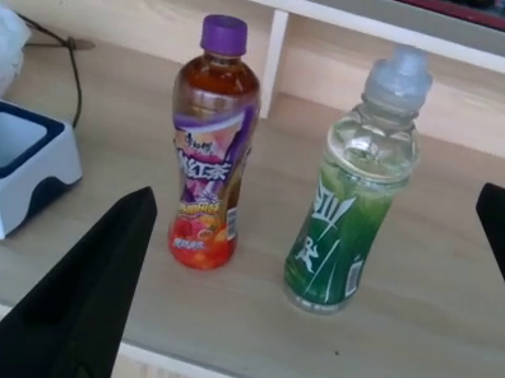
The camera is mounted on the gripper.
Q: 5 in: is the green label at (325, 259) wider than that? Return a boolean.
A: false
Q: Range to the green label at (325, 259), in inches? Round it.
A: 13 in
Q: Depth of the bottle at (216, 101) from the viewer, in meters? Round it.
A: 0.28 m
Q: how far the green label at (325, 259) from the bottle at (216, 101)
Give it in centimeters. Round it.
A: 15 cm
